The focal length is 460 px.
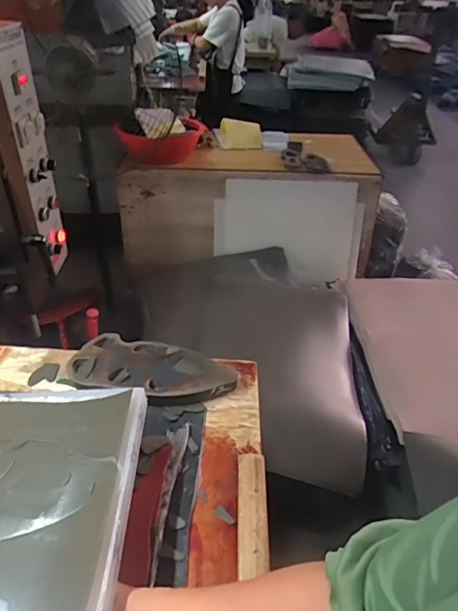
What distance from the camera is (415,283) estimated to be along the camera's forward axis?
229.5cm

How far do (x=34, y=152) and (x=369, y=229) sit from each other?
195.5cm

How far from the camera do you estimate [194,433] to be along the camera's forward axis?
627mm

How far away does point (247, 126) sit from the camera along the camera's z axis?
2.64 metres

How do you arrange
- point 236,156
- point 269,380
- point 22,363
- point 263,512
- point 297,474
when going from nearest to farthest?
point 263,512, point 22,363, point 297,474, point 269,380, point 236,156

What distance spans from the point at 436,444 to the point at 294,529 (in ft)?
1.84

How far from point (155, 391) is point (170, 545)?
0.694 feet

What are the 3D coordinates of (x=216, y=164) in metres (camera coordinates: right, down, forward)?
(-0.068, -0.781, 2.564)

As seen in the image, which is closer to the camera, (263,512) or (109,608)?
(109,608)

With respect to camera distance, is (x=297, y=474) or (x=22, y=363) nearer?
(x=22, y=363)

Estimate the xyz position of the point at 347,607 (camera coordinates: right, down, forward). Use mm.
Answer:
(82, 210, 321)

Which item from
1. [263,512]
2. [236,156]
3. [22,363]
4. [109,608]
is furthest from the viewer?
[236,156]

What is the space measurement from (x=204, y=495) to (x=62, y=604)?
0.22 metres

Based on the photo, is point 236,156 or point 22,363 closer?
point 22,363

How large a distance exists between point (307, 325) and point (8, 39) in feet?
4.76

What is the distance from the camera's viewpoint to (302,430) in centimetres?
157.0

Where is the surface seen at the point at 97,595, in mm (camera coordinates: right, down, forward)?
(-105, 232, 371)

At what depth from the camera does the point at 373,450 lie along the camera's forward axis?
1569 mm

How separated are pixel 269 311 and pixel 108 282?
0.80m

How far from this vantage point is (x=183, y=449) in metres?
0.61

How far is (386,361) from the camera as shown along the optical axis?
1.83 metres

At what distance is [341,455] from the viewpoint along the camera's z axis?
1520mm

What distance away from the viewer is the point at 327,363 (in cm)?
180.8
